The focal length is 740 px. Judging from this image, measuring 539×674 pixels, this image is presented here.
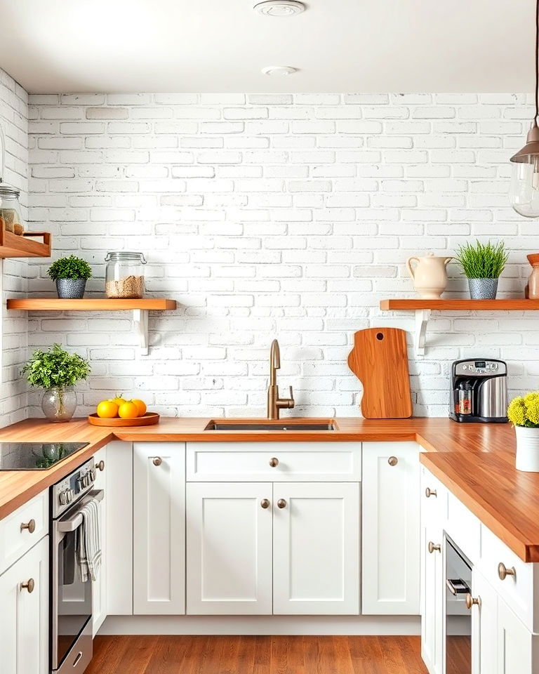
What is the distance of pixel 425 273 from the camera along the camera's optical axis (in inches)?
138

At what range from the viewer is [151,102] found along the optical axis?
3715mm

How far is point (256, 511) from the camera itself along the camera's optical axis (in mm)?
3201

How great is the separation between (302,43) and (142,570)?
2.32m

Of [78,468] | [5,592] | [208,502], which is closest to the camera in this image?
[5,592]

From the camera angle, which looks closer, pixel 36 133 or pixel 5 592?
pixel 5 592

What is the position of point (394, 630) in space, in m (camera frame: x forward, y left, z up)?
(3.29, -0.56, -1.31)

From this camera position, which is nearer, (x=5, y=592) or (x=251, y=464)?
(x=5, y=592)

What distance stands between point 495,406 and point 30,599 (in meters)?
2.24

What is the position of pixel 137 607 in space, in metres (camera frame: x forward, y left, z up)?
(3.20, 0.57, -1.17)

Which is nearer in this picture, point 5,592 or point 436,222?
point 5,592

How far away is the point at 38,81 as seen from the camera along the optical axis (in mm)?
3533

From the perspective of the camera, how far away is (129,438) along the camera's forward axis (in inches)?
125

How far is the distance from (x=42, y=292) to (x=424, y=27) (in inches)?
85.7

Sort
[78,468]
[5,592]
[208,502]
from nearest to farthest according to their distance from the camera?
1. [5,592]
2. [78,468]
3. [208,502]

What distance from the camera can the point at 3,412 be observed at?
339 cm

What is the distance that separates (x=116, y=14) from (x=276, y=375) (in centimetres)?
172

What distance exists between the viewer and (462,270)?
371 cm

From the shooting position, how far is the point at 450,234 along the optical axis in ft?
12.2

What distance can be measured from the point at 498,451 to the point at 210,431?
1.23m

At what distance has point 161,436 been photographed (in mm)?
3180

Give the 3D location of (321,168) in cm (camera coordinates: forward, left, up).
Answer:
(371, -26, 84)

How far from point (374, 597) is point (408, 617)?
0.72 ft
